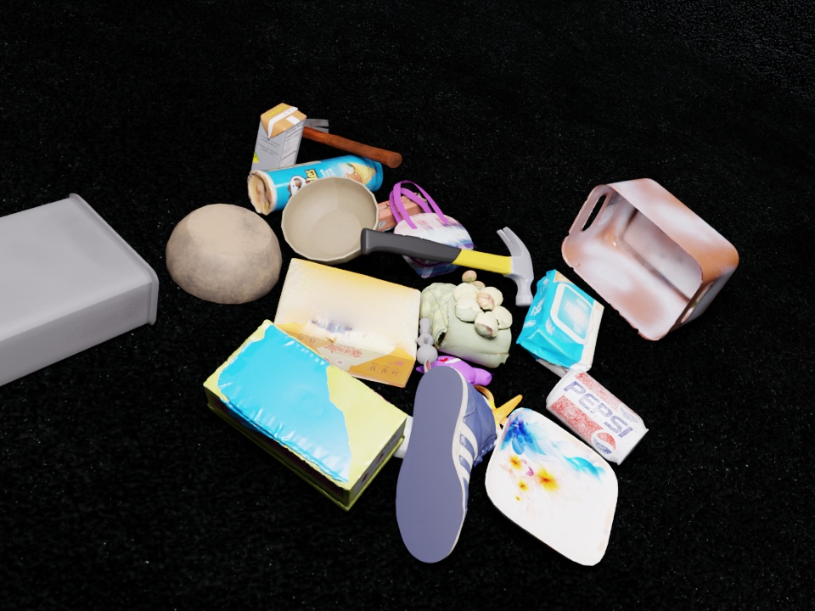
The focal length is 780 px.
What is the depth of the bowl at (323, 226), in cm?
122.5
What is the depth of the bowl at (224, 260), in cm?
112.0
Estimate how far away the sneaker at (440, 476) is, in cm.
97.9
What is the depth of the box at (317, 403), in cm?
93.8
